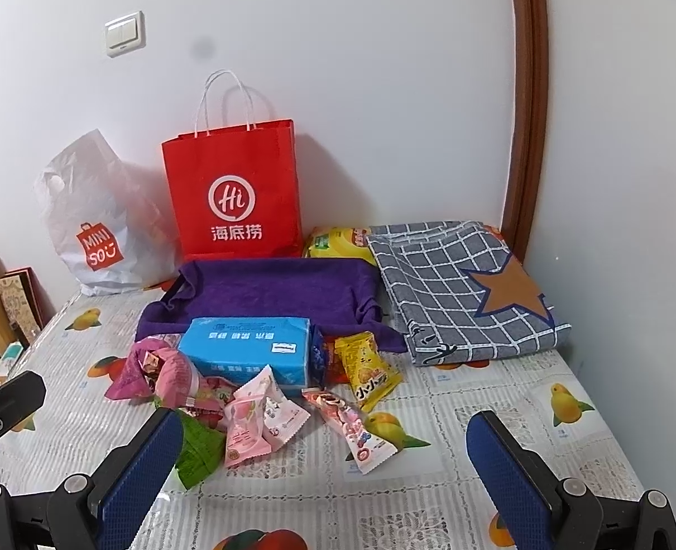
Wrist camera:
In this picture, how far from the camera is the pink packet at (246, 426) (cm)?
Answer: about 30.3 cm
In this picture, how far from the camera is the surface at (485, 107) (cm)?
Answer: about 60.8 cm
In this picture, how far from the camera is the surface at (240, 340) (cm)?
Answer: about 37.5 cm
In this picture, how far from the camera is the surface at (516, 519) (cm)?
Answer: about 6.4 cm
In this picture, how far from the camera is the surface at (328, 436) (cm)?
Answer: about 32.8 cm
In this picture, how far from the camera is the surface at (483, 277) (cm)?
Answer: about 56.2 cm
